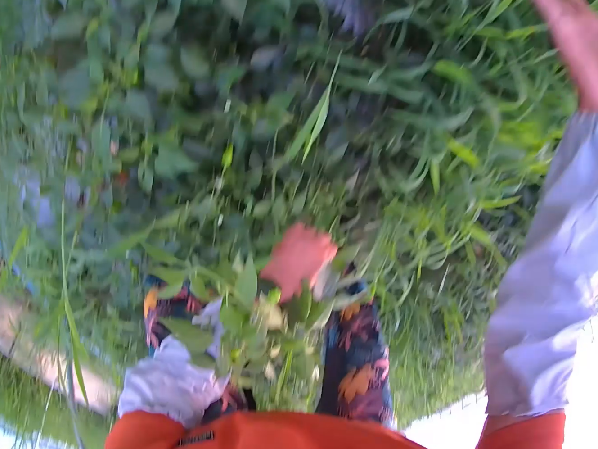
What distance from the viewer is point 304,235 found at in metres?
0.420

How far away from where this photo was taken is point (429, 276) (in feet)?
3.310

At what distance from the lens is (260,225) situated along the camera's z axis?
0.521 meters

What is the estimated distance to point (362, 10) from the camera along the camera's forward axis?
47.1 centimetres

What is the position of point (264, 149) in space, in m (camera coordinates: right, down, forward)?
(-0.062, -0.132, 0.472)

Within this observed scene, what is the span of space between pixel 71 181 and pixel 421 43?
74.0 centimetres

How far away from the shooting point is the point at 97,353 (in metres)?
0.835

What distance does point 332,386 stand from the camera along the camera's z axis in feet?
1.647

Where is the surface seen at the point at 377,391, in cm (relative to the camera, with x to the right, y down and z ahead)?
(15.6, 34.4, 47.3)

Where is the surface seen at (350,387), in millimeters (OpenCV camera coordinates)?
(100, 332, 483)

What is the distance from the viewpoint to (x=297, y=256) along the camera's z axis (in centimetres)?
39.5

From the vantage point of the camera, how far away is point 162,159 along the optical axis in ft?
1.074

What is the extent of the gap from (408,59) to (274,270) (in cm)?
42.5

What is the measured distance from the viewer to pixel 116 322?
23.82 inches
